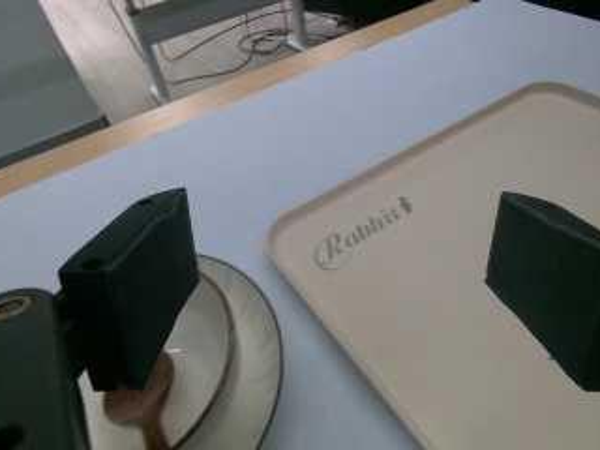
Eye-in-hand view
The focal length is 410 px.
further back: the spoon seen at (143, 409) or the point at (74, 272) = spoon seen at (143, 409)
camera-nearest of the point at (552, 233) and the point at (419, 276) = point at (552, 233)
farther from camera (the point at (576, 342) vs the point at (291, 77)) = point at (291, 77)
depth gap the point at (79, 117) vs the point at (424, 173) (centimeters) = 129.8
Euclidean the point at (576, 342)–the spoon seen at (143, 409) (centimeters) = 19.2
